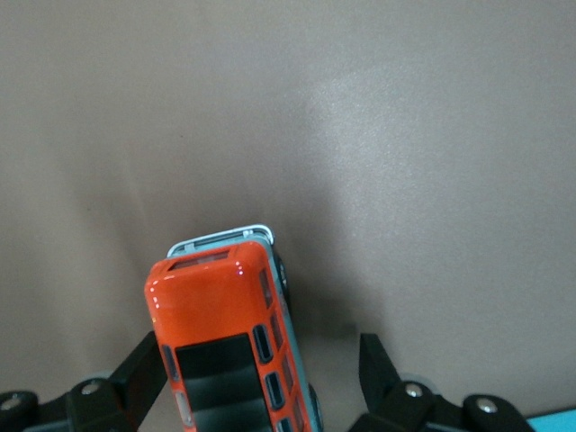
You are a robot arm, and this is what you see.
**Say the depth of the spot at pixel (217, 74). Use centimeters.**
Approximately 16.1 centimeters.

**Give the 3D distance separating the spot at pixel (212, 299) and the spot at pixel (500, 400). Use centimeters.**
Approximately 9.1 centimeters.

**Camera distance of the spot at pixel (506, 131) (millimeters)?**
Approximately 160 millimeters.

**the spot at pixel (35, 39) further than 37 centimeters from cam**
No.

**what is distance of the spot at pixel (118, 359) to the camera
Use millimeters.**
Approximately 175 millimeters.

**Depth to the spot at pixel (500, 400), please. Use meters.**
Approximately 0.098 meters.

